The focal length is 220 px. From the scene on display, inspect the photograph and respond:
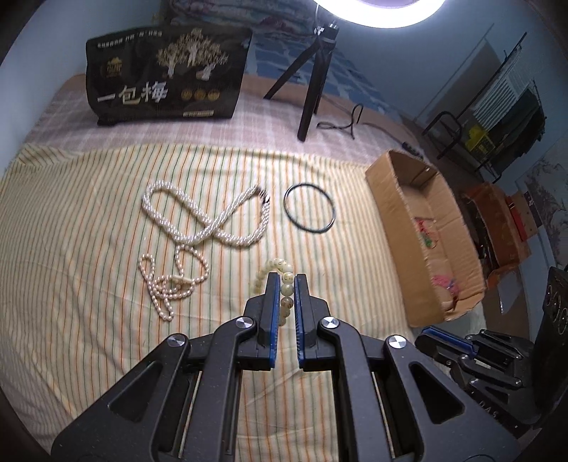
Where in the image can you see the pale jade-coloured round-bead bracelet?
(286, 286)

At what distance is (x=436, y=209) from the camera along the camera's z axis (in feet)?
1.16

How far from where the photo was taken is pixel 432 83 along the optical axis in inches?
53.12

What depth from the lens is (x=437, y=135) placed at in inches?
72.83

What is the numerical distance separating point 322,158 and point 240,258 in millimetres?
201

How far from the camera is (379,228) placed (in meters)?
0.30

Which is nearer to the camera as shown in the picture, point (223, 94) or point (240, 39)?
point (240, 39)

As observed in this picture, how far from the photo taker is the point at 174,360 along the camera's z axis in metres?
0.05

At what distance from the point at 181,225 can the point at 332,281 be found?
0.561 ft

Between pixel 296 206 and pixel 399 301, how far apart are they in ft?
0.61

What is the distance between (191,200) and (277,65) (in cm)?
55.5

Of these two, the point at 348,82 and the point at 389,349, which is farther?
the point at 348,82

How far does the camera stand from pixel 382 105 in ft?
2.15

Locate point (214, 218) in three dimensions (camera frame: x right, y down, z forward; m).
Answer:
(-0.074, -0.007, 0.221)

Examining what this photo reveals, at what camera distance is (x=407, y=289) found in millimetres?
245

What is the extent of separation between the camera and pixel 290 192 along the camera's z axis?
0.894 feet

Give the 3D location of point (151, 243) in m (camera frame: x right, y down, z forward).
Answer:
(-0.129, 0.019, 0.185)

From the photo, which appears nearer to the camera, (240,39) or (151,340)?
(151,340)
